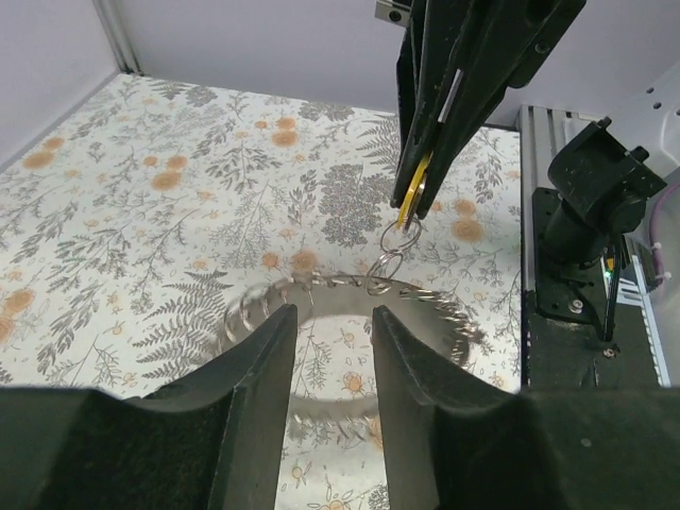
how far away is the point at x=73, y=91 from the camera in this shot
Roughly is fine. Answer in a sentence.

Along the camera's viewing axis, the point at x=73, y=91 is 698 mm out.

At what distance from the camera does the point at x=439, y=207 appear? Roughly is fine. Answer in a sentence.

The point at x=439, y=207 has a depth from the camera of 532 mm.

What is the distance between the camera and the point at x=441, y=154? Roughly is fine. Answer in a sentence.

Measured from the camera, the point at x=441, y=154 is 152 mm away.

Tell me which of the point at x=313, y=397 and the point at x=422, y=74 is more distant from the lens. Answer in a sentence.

Between the point at x=313, y=397 and the point at x=422, y=74, the one lying at greater depth is the point at x=313, y=397.

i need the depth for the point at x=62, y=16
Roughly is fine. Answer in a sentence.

Relative to the camera, the point at x=62, y=16 sits at a depth of 656 mm.

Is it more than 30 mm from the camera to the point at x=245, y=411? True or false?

true

